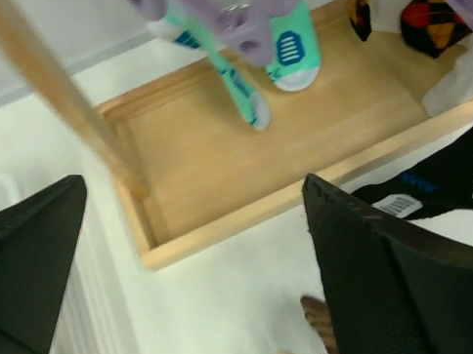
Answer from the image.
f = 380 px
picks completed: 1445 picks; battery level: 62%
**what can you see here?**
shallow wooden tray, teal and purple items, black item with a white label, red and yellow checked item, wooden bar, black gripper fingers

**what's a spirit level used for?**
it's used to check whether a surface is level or upright.

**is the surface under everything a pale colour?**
yes, it's white or close to it.

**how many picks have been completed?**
1445 picks have been completed.

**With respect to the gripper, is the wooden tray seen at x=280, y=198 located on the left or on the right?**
Right.

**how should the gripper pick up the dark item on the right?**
pinch it gently by an edge

